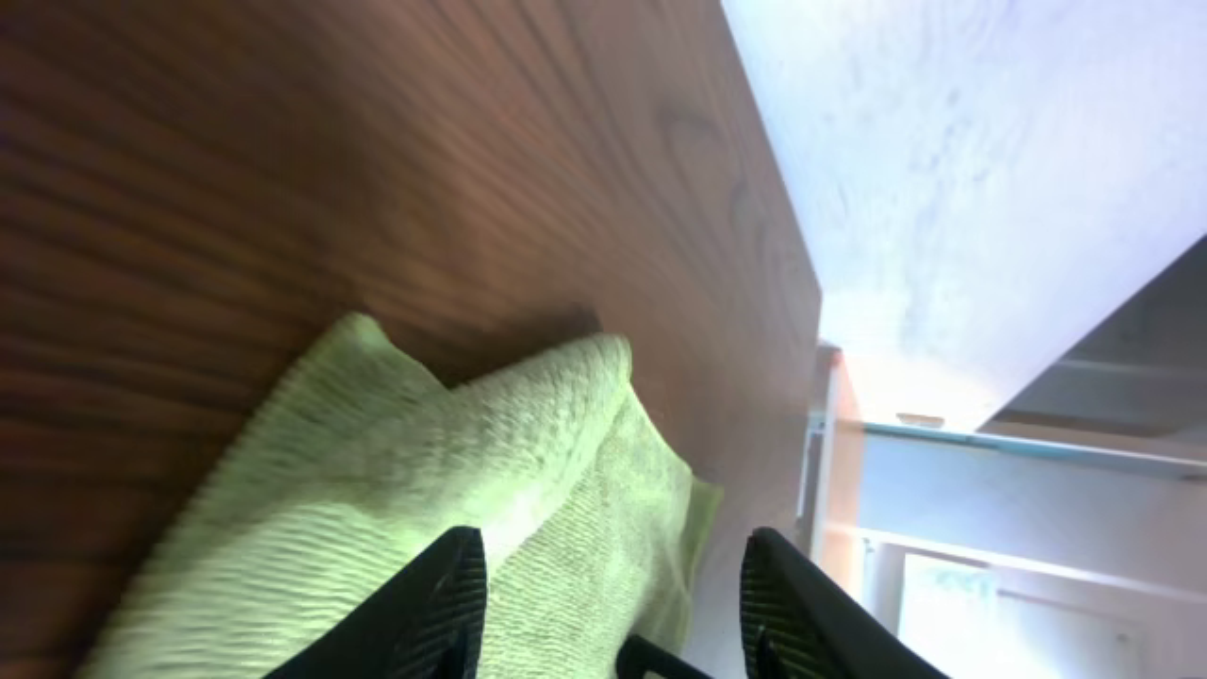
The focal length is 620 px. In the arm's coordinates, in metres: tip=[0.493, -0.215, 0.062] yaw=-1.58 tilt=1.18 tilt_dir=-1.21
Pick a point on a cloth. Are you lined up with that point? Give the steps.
Cloth: pixel (374, 459)
Going straight down, the gripper lands at: (304, 491)
Gap right in the image ≈ 0.016 m
Gap up in the image ≈ 0.003 m
Image right, in the arm's axes = (cos(yaw), sin(yaw)) = (cos(-1.58), sin(-1.58)) = (-0.009, -1.000)
Image up, in the arm's axes = (-sin(yaw), cos(yaw)) = (1.000, -0.009)
Move = gap right * image right + gap up * image up = 0.016 * (-0.009, -1.000) + 0.003 * (1.000, -0.009) = (0.003, -0.016) m
Target = tip + move = (0.493, -0.215) + (0.003, -0.016) = (0.496, -0.231) m
Length of the move = sqrt(0.003^2 + (-0.016)^2) = 0.016 m
Lined up (within 0.02 m)? 0.016 < 0.02, so yes
